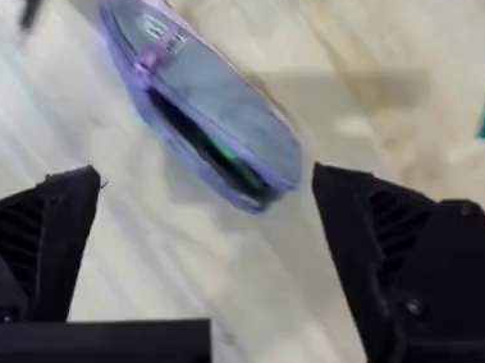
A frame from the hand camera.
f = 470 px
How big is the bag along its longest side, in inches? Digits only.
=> 8.2
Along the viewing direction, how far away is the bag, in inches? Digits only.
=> 13.5
